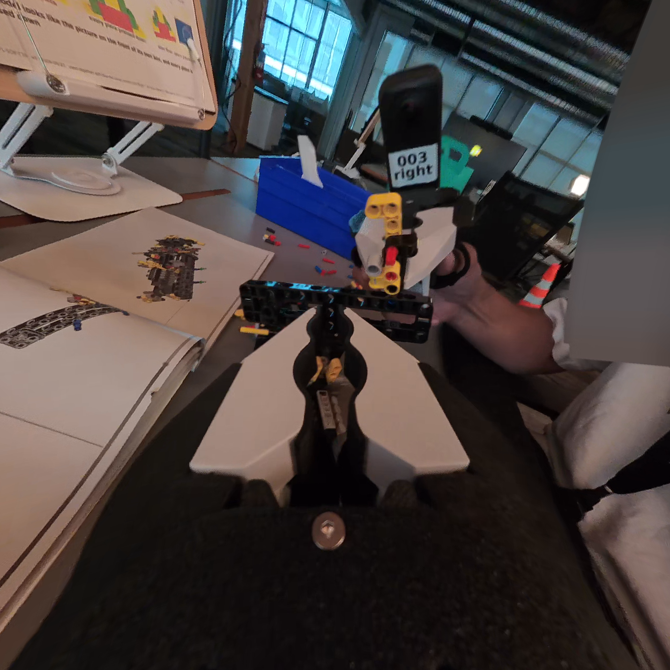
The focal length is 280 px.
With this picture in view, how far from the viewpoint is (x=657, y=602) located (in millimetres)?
217

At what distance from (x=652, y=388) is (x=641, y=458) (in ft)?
0.23

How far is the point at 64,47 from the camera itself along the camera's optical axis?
0.855 ft

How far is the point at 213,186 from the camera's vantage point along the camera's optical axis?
604 mm

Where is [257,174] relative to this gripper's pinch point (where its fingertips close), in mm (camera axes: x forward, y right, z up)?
(648, -221, 443)

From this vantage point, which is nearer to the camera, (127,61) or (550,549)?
(550,549)

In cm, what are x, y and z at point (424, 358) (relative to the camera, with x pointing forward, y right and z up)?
(39.6, 12.7, -3.3)

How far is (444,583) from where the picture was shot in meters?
0.04

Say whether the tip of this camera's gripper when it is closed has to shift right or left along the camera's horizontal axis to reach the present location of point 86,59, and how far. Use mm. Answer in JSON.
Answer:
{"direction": "left", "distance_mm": 246}

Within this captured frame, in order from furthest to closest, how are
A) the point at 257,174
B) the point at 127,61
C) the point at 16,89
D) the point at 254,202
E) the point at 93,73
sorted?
the point at 257,174, the point at 254,202, the point at 127,61, the point at 93,73, the point at 16,89

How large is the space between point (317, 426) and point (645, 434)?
0.33 metres

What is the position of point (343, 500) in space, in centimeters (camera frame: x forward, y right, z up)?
(19.4, 0.6, -11.4)

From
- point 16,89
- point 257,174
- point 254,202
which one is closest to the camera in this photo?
point 16,89

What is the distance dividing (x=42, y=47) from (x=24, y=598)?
40.7cm

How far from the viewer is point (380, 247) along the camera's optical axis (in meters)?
0.16

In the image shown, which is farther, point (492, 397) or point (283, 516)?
point (492, 397)

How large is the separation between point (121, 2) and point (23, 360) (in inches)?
15.71

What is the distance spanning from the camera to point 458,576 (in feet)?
0.15

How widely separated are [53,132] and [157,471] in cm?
324.3

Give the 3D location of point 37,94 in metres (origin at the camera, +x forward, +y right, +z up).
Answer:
(0.248, -0.262, 0.212)

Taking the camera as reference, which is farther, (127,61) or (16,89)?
(127,61)

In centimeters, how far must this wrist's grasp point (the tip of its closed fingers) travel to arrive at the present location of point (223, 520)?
11.4

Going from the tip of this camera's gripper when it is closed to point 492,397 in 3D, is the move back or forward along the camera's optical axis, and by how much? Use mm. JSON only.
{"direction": "forward", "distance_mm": 190}

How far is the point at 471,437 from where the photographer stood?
0.232 ft

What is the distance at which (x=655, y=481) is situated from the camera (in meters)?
0.25

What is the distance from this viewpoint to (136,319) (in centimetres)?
21.4
